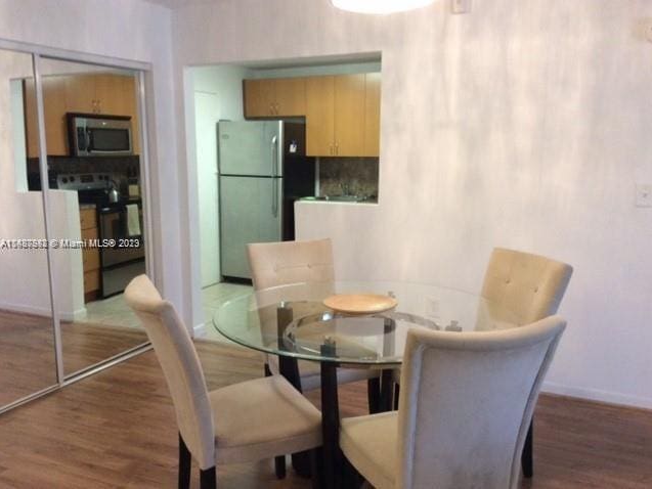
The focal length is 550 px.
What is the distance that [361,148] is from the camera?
5.21 meters

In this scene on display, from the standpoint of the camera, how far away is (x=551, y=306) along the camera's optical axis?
221 centimetres

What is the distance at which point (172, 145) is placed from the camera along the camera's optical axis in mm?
3985

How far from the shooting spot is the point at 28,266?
10.4 ft

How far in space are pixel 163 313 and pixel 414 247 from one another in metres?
2.11

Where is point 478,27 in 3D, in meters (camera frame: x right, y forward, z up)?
(0.86, 3.07, 1.22)

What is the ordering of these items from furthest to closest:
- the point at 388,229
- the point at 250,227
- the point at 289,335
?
the point at 250,227 → the point at 388,229 → the point at 289,335

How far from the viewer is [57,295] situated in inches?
130

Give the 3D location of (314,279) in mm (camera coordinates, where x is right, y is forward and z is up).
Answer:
(-61, 2947, -191)

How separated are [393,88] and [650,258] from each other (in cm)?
172

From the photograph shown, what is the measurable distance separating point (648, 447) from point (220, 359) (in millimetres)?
2542

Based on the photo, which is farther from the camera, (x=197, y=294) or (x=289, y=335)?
(x=197, y=294)

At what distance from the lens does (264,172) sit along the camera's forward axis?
5320 mm

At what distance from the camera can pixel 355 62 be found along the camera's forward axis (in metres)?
5.34

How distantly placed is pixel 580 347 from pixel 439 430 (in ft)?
6.59

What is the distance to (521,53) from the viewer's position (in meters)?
2.99

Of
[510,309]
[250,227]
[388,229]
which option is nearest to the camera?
[510,309]

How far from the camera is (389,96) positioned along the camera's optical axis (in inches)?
133

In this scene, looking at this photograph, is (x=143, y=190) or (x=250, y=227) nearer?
(x=143, y=190)

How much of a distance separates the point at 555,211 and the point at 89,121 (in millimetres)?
2889

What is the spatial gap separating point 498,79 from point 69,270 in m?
2.84

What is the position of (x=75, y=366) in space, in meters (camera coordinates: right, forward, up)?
(-1.61, 3.49, -0.78)

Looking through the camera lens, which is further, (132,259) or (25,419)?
(132,259)
